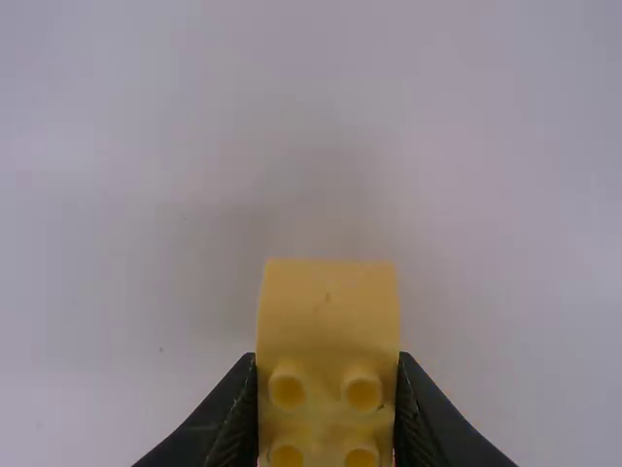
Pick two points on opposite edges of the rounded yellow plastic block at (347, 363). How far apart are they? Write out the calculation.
True size ≈ 3.0 cm
Opposite edges: (257, 363), (397, 363)
Size in the image = 397 − 257 = 140 px
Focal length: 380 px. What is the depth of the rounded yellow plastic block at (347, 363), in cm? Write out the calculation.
Depth = focal length × true size ÷ size in the image = 380 × 3.0 ÷ 140 = 8.1 cm
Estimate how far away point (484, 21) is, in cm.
12.3
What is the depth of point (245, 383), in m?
0.076
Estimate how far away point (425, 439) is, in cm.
6.2
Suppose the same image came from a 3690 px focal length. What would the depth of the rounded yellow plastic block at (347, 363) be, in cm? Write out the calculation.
Depth = focal length × true size ÷ size in the image = 3690 × 3.0 ÷ 140 = 79.1 cm
